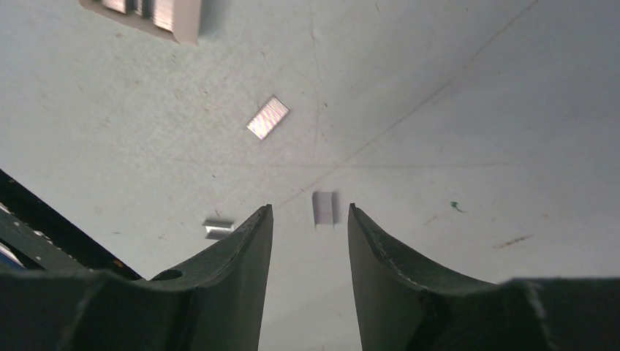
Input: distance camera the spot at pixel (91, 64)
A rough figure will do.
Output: The spot at pixel (91, 64) sits about 0.18 m away.
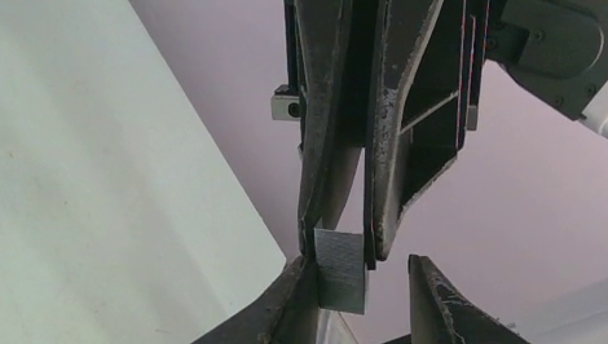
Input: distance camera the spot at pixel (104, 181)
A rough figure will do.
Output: The spot at pixel (104, 181) sits about 0.43 m away.
